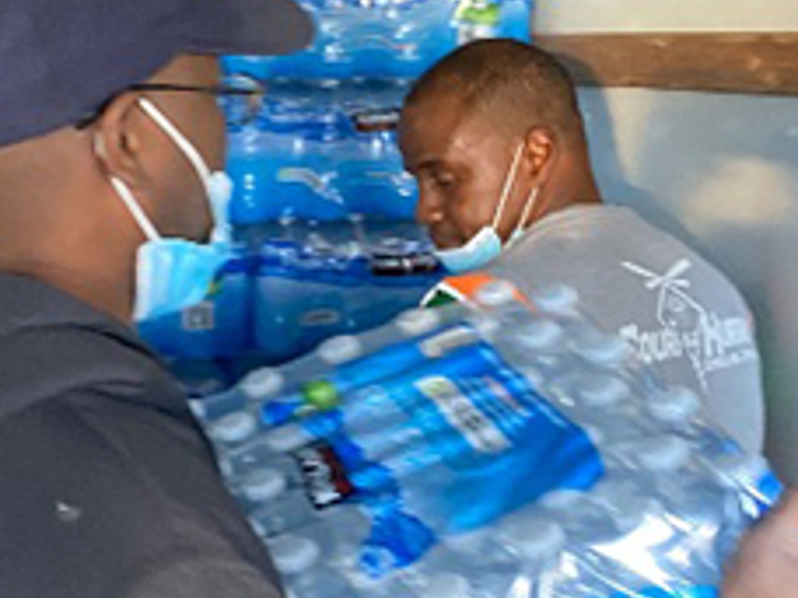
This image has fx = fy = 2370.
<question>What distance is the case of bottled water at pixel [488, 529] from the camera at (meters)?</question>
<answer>1.20 meters.</answer>
